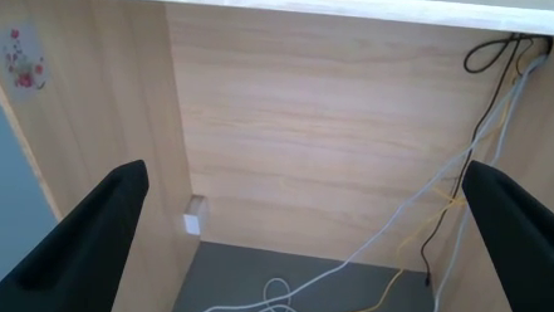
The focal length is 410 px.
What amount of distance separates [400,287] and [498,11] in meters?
1.052

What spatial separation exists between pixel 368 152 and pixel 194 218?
0.502 m

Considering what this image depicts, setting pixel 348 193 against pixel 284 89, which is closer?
pixel 284 89

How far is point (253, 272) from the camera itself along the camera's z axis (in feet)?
4.139

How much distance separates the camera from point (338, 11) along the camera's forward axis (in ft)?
1.083

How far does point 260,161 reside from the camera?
1.099 meters

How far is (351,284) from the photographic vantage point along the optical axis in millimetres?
1230

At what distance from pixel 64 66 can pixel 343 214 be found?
0.823 meters

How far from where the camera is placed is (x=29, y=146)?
0.524 metres

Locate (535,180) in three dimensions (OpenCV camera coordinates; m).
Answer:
(0.472, 0.046, 0.758)

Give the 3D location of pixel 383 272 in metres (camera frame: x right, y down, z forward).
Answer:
(0.328, 0.357, 1.254)

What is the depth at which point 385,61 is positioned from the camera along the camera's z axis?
0.888m

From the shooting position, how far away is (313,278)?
124.1 cm

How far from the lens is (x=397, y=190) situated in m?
1.098

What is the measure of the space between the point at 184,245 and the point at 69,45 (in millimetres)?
731

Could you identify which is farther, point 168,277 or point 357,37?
point 168,277

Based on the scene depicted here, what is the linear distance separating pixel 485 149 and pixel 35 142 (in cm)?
88.2

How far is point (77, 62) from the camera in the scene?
1.985 feet

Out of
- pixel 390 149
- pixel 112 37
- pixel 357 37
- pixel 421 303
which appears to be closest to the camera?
pixel 112 37

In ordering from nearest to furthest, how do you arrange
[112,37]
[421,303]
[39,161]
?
[39,161], [112,37], [421,303]

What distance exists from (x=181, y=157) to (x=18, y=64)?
1.954 ft

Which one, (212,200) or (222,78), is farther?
(212,200)

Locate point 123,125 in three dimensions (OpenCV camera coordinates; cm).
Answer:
(-27.3, -5.3, 75.8)
